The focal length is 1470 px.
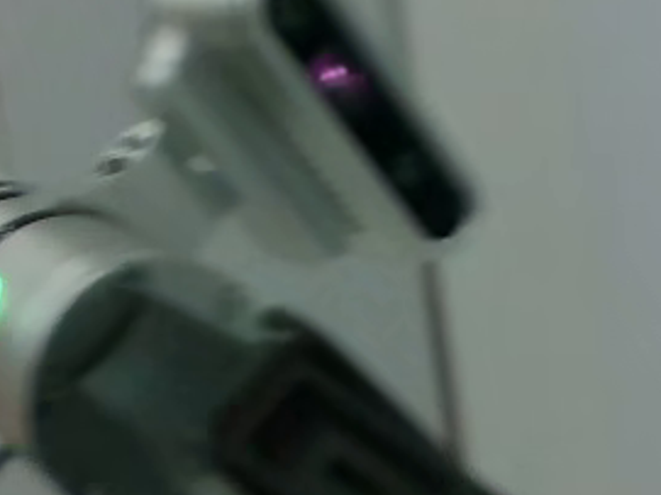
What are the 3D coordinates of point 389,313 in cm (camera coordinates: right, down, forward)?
(5.1, 5.7, 128.2)

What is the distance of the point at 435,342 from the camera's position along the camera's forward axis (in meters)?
1.269

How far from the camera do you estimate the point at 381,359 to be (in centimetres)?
129.5

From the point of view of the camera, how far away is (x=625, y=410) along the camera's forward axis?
0.881m

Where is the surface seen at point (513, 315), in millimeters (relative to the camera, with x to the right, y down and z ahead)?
(128, 48, 1038)

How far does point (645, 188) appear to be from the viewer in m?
0.791

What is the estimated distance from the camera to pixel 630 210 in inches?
32.01

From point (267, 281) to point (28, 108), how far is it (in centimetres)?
24.6

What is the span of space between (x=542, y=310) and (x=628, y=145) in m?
0.207

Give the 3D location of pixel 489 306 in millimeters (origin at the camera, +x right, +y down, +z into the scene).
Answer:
(117, 43, 1087)

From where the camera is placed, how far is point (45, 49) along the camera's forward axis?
1.237 m

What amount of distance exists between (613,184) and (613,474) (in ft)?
0.672

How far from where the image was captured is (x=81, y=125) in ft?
4.115

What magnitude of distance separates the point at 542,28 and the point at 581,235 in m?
0.123

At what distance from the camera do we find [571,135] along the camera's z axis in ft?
2.836

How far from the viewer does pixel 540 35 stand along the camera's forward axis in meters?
0.881
